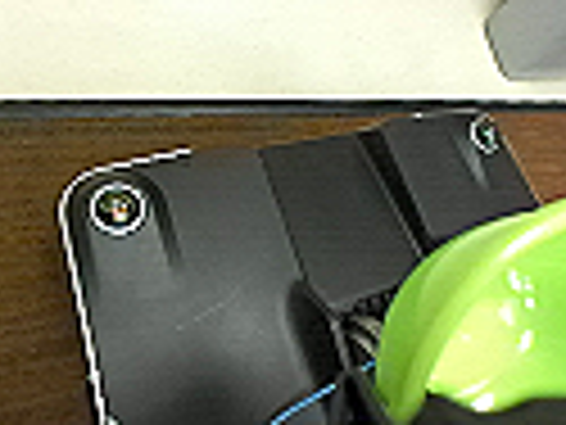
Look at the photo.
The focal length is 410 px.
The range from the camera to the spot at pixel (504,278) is 144 millimeters.
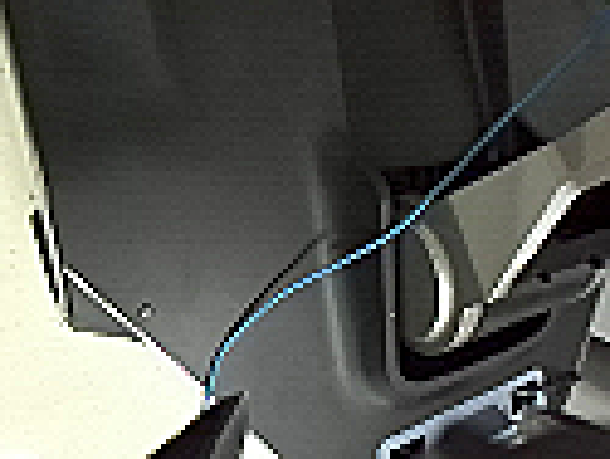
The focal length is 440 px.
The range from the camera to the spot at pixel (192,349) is 320 millimeters.
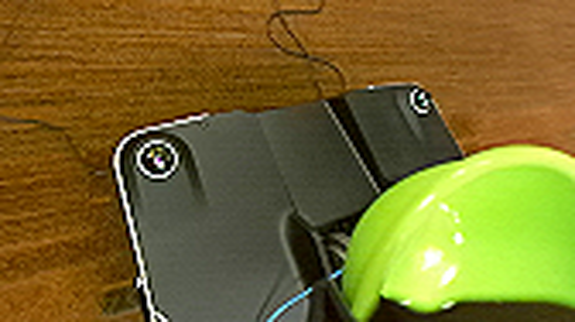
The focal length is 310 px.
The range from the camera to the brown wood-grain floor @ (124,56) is 754 millimeters.
